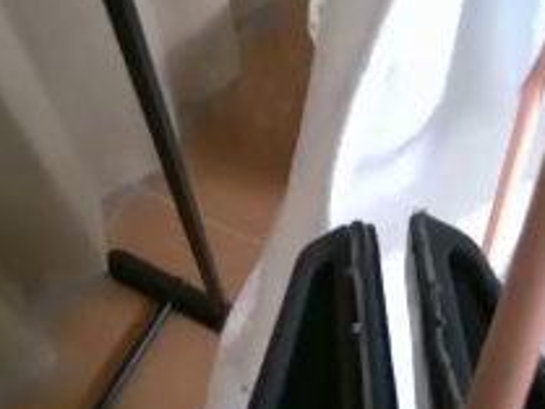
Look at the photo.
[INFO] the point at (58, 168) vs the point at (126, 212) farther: the point at (126, 212)
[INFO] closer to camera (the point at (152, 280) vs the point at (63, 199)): the point at (63, 199)
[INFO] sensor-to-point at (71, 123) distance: 1.11 m
